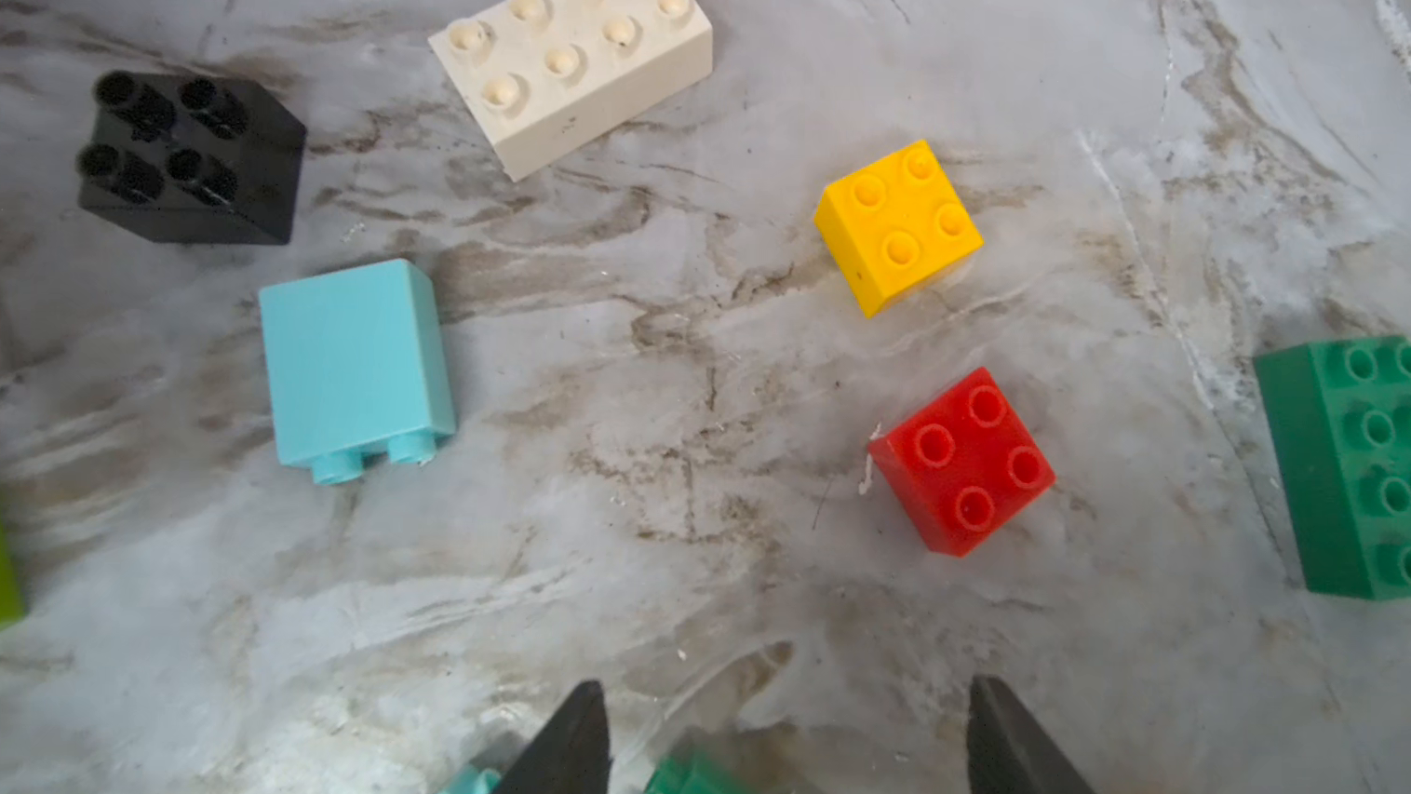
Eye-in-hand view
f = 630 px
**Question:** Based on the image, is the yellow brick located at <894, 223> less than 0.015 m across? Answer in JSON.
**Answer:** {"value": false}

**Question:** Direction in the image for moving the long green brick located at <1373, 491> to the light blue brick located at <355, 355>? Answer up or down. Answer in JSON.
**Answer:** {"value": "up"}

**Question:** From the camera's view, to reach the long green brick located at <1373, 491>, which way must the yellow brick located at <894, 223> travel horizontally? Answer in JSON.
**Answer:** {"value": "right"}

